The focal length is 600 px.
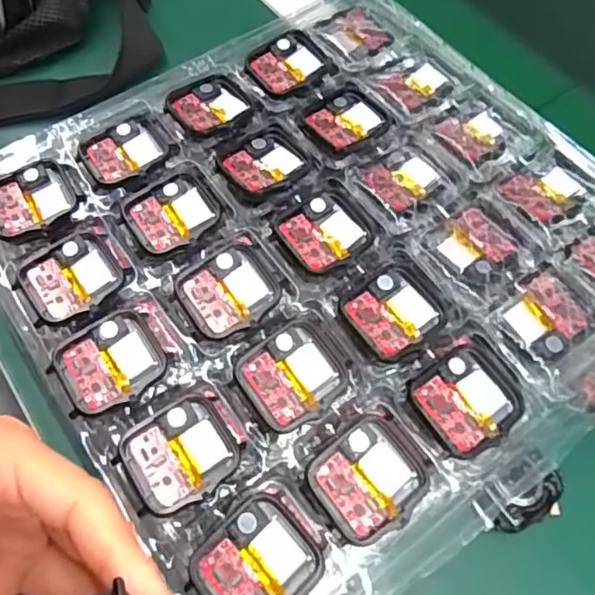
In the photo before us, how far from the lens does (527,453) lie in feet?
0.884

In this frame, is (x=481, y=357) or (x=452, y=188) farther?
(x=452, y=188)

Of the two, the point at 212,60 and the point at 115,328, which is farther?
the point at 212,60

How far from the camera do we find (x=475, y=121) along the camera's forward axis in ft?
1.140

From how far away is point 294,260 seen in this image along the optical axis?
28.7 centimetres

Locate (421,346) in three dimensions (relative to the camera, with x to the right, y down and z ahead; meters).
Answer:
(0.052, 0.019, 0.275)

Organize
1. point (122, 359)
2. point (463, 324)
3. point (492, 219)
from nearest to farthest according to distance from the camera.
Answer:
1. point (122, 359)
2. point (463, 324)
3. point (492, 219)

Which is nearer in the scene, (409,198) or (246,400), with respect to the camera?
(246,400)

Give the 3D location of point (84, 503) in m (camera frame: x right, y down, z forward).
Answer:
(-0.069, 0.064, 0.191)

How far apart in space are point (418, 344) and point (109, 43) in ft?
1.032

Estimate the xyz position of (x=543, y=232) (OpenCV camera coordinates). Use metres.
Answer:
(0.121, -0.036, 0.316)

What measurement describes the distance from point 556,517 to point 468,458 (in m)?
0.089

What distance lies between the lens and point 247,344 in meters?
0.267

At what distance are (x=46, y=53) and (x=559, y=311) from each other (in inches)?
14.66

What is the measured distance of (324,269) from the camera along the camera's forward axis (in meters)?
0.286

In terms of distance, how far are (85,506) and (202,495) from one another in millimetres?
60

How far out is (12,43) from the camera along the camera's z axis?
1.281 ft

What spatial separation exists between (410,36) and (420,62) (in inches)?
0.81

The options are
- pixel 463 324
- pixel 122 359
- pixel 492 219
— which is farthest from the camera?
pixel 492 219

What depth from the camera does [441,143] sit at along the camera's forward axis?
33.6 centimetres

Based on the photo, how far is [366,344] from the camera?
0.276 m

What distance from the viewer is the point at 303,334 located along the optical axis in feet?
0.899

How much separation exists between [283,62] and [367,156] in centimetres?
7.9
